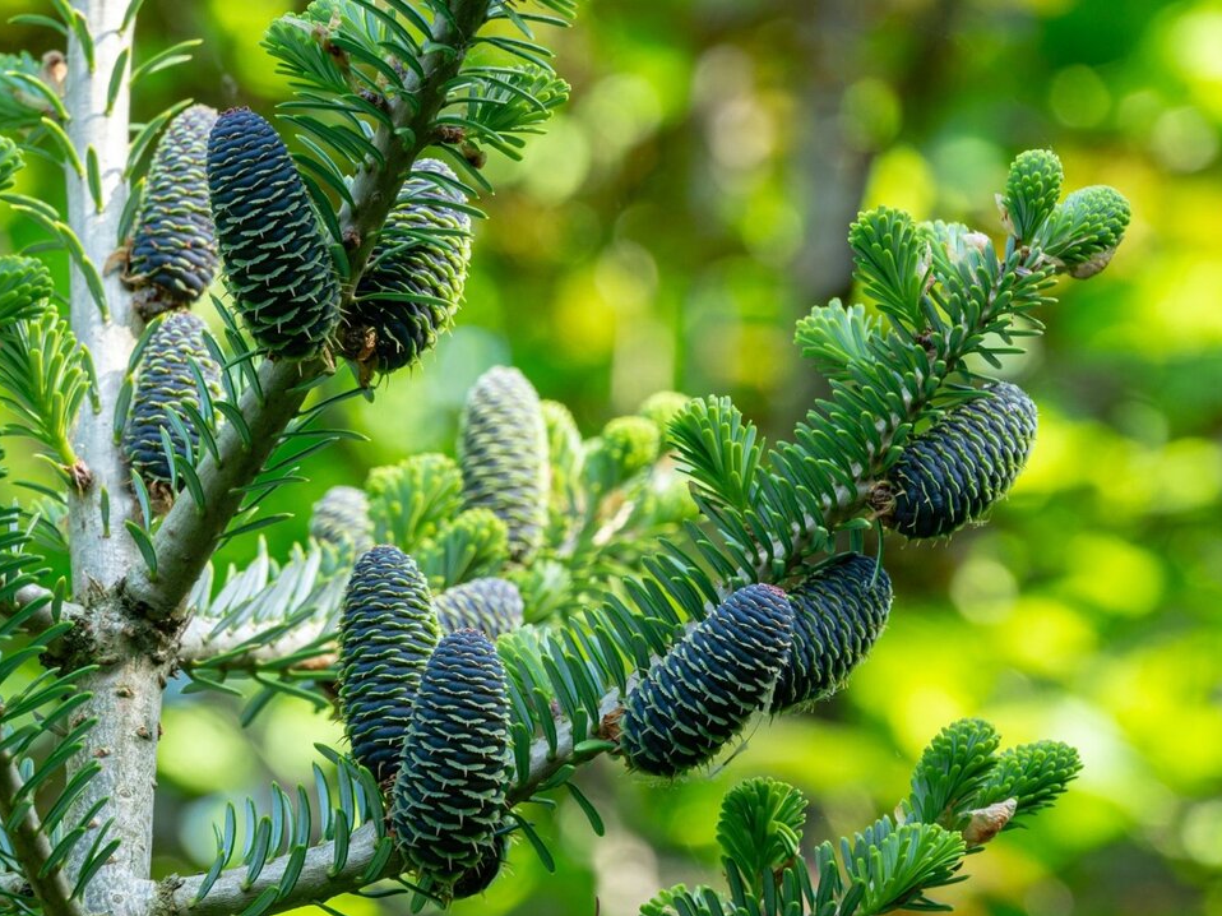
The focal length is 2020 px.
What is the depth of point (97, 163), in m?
0.52
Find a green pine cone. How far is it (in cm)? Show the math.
Location: (453, 762)
Edges: (438, 894), (471, 630)
Span in pixels = √((471 − 438)² + (894 − 630)²) = 266 px
Physical span ≈ 4.9 cm
Distance = focal length × physical span / span in pixels = 2020 × 4.9 / 266 = 37.2 cm
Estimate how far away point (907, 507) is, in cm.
40.8
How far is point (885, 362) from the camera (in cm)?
41.6
